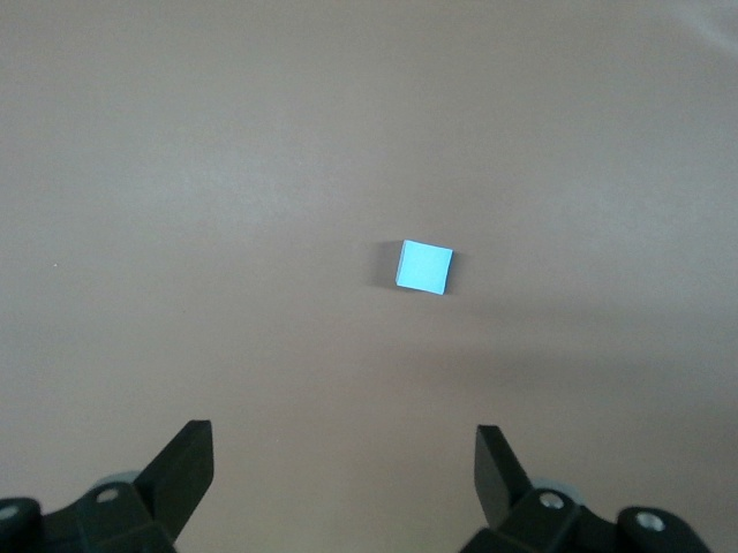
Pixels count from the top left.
my fingertips and the blue block at pixel [423, 266]: how far apart? Roughly is fine.
=> around 0.43m
